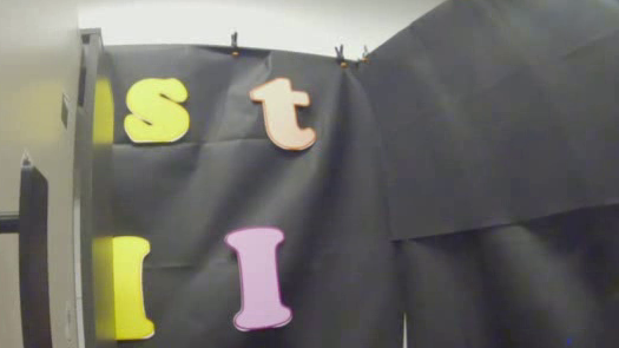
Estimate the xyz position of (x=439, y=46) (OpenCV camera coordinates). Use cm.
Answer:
(37.8, -39.8, 95.1)

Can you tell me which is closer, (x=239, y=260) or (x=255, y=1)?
(x=239, y=260)

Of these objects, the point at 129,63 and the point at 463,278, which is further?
the point at 129,63

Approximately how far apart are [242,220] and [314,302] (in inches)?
12.38

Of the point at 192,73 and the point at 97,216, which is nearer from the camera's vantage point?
the point at 97,216

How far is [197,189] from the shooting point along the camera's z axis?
0.98m

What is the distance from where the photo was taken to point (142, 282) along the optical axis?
0.83 metres

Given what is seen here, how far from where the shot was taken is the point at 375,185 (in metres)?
1.11

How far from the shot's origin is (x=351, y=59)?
1.30 m

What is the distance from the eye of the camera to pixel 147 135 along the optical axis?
0.98 m

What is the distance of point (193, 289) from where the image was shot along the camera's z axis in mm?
872

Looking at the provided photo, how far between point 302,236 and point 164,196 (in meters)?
0.39

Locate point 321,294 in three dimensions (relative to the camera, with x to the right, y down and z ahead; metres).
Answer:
(0.043, 0.354, 0.965)

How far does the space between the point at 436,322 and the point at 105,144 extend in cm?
88.5

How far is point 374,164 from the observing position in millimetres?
1137

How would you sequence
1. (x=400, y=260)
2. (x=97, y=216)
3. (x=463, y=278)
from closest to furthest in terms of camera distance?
(x=97, y=216) → (x=463, y=278) → (x=400, y=260)

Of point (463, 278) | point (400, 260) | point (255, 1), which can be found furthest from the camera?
point (255, 1)

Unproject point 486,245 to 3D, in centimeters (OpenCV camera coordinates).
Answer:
(42.0, 15.4, 80.2)

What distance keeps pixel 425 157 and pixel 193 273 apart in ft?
2.29

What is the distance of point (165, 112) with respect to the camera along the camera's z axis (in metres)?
1.03

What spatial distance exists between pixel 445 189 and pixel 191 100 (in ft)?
2.44

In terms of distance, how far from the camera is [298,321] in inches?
36.41

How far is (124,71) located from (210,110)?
0.995 feet
